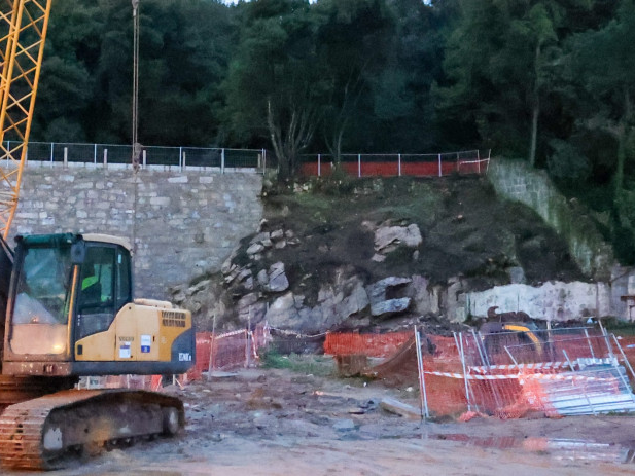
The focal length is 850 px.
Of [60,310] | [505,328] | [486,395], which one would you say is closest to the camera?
[60,310]

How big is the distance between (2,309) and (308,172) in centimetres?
3202

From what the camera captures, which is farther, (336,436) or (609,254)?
(609,254)

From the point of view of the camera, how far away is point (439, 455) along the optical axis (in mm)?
11704

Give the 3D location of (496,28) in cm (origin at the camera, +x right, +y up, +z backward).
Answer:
(839, 984, -3997)

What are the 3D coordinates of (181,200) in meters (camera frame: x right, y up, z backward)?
(-6.28, 1.71, -39.14)

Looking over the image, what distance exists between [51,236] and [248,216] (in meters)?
28.9

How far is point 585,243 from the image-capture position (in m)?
35.9

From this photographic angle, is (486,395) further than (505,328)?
No

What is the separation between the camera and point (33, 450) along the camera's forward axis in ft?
31.8

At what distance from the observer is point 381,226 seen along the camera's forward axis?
123 ft

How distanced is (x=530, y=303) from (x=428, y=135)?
50.0 feet

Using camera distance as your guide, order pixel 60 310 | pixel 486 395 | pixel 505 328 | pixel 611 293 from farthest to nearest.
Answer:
pixel 611 293, pixel 505 328, pixel 486 395, pixel 60 310

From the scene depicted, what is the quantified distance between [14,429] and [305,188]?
104 ft

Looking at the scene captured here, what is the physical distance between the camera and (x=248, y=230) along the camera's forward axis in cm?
3939

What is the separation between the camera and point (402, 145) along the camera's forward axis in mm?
47438

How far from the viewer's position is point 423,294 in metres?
35.1

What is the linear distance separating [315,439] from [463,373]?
13.2 ft

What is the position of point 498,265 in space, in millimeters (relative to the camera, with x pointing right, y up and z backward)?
(7629, -1171, -35926)

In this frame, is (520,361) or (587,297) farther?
(587,297)

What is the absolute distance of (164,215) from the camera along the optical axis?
38754 mm

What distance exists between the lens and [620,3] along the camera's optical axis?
1531 inches

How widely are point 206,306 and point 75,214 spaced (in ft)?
24.5
